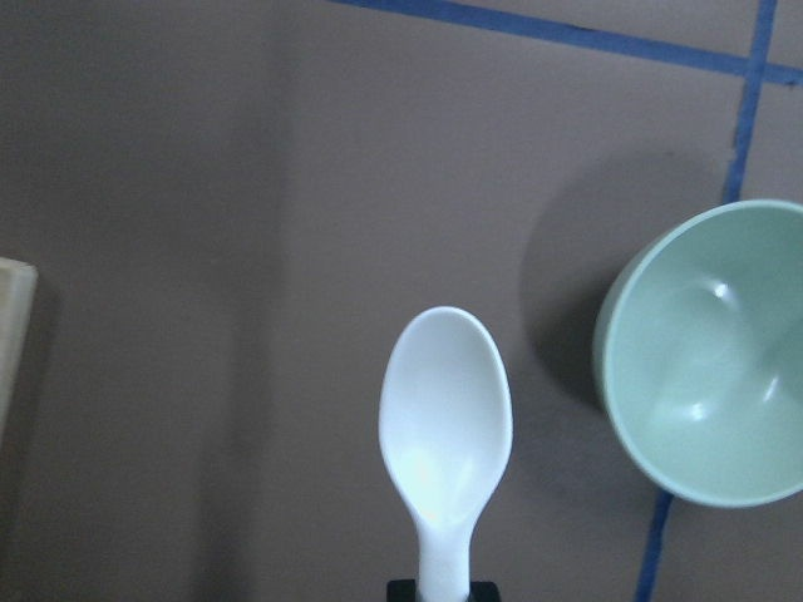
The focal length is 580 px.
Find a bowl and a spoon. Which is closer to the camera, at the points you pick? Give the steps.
Bowl: at (698, 332), depth ≈ 30.8 cm
Spoon: at (444, 406), depth ≈ 16.2 cm
Depths: 16.2 < 30.8
Closer: spoon
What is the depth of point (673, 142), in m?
0.30
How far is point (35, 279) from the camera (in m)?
0.28
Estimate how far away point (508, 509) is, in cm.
31.5
